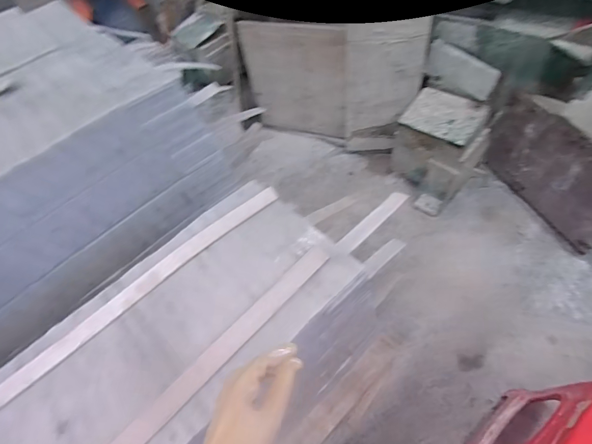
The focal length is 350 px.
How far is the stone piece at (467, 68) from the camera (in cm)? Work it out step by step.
Edges: (428, 56), (494, 89)
True span ≈ 27.7 cm
Span in pixels = √((494 − 428)² + (89 − 56)²) = 74 px
Depth = focal length × true span ÷ span in pixels = 350 × 27.7 ÷ 74 = 131.0 cm
